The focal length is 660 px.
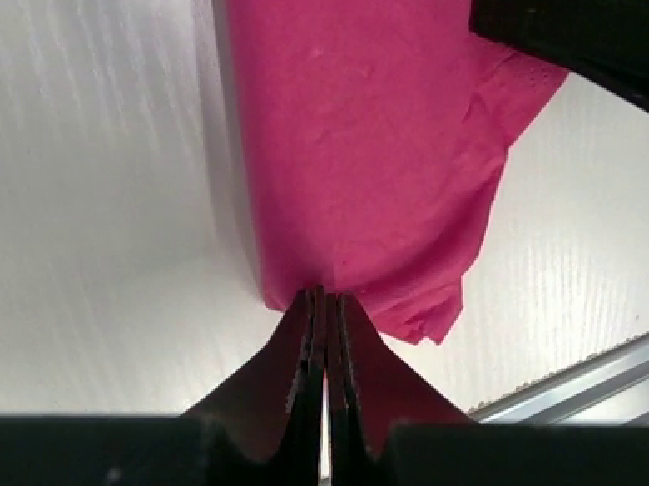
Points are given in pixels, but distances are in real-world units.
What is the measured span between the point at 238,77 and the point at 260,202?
29 mm

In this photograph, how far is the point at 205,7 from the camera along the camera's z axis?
0.14 m

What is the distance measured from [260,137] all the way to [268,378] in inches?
2.59

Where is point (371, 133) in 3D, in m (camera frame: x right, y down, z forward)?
(0.011, -0.026, 0.153)

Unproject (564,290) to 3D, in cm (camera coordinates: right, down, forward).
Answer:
(8.2, 1.6, 22.2)

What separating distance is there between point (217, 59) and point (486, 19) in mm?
65

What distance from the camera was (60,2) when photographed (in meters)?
0.13

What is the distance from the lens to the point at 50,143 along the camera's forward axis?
0.451 ft

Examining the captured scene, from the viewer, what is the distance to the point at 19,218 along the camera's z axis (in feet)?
0.46

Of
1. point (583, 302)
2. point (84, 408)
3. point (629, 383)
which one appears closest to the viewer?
point (84, 408)

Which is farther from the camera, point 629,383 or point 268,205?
point 629,383

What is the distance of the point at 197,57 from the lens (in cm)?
14.2

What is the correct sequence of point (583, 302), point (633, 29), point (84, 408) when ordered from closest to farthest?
point (633, 29)
point (84, 408)
point (583, 302)

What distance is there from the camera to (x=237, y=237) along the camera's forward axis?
0.538 feet

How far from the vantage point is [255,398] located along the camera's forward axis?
8.8cm

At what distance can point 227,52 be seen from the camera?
0.14 metres

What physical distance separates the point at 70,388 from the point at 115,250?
0.04 m

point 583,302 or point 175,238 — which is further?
point 583,302

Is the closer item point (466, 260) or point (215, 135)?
point (215, 135)

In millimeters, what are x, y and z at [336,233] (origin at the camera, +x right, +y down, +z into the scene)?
(3, -2, 158)

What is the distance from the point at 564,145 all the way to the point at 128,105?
12.7 cm

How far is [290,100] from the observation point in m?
0.14
